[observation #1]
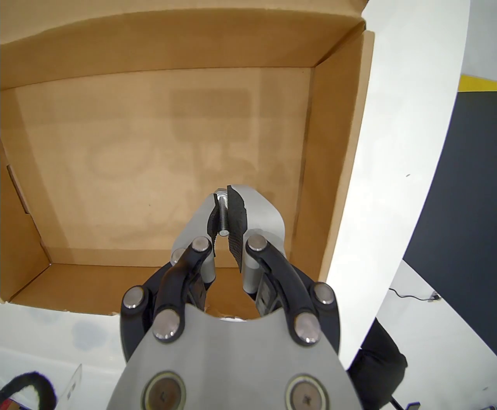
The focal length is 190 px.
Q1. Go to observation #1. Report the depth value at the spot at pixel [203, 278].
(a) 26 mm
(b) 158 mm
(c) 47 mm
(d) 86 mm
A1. d

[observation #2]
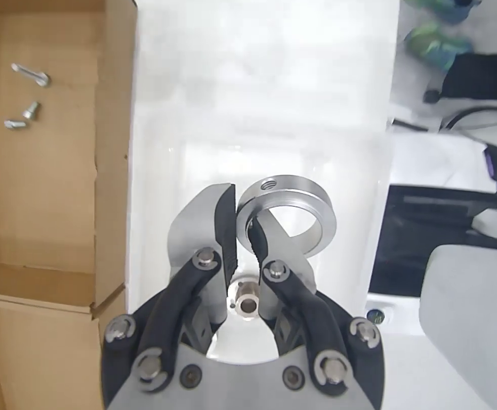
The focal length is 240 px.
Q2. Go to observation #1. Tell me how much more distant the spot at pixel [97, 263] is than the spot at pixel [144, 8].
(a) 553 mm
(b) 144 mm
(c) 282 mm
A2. b

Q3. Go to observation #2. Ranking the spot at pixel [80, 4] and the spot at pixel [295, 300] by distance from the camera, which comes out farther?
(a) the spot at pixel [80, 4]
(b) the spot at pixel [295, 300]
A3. a

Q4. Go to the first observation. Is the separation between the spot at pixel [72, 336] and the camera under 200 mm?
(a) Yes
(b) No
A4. b

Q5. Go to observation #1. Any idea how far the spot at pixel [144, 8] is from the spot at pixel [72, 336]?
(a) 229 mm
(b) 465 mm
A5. b

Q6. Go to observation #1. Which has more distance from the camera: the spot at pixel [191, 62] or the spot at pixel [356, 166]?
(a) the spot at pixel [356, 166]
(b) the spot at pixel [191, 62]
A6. a

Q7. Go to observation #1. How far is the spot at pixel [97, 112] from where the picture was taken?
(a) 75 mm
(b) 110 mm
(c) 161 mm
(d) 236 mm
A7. c

